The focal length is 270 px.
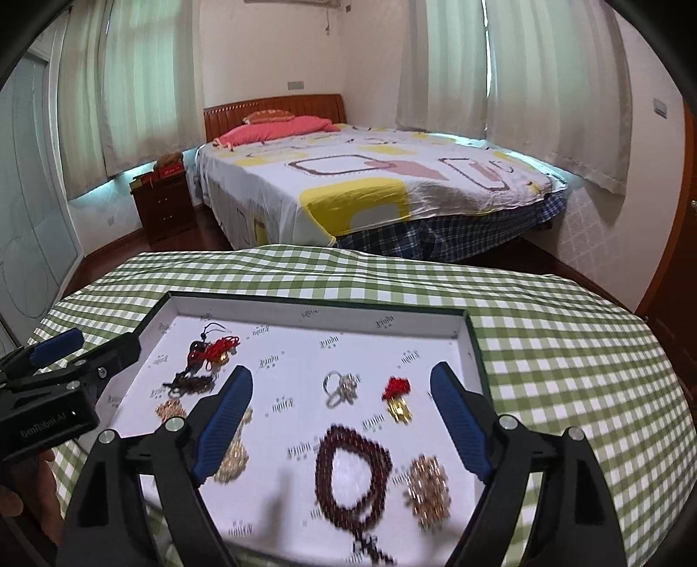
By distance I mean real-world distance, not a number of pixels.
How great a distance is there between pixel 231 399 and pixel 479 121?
1791 mm

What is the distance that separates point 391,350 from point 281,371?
0.331 feet

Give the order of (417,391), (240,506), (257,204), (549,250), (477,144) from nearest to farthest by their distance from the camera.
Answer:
(240,506) → (417,391) → (257,204) → (549,250) → (477,144)

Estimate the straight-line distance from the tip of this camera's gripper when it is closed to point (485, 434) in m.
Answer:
0.077

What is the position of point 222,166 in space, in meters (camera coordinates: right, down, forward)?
(-0.484, -0.553, 0.932)

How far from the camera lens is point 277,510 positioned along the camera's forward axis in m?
0.132

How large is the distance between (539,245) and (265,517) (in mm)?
1724

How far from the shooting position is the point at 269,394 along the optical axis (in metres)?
0.207

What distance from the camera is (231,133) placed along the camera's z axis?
1640 mm

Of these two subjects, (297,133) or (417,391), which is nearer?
(417,391)

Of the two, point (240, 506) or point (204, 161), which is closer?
point (240, 506)

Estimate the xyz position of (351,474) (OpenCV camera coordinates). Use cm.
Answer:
(0.9, 11.9, 15.4)

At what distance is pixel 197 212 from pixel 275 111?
1055 mm

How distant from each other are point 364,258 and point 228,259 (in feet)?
0.690

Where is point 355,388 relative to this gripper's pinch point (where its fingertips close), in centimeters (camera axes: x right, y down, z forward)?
(1.2, 3.6, 8.1)

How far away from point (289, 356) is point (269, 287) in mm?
107

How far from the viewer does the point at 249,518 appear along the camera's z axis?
126 mm

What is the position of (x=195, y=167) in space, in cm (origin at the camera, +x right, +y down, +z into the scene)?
(-118.3, -109.3, 177.5)

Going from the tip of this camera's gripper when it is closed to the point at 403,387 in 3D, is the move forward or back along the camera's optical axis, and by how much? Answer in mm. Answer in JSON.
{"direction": "forward", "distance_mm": 71}

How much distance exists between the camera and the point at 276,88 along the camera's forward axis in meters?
1.847

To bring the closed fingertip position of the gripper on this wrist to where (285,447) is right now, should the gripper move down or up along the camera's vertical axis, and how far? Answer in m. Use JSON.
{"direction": "down", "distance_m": 0.071}

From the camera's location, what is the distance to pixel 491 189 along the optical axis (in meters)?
0.667

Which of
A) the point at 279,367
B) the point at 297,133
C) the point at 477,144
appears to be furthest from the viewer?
the point at 297,133

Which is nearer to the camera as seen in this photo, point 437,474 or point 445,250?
point 437,474

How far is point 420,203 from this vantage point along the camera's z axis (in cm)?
49.5

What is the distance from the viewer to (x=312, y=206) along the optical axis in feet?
1.319

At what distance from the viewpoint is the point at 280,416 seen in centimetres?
19.1
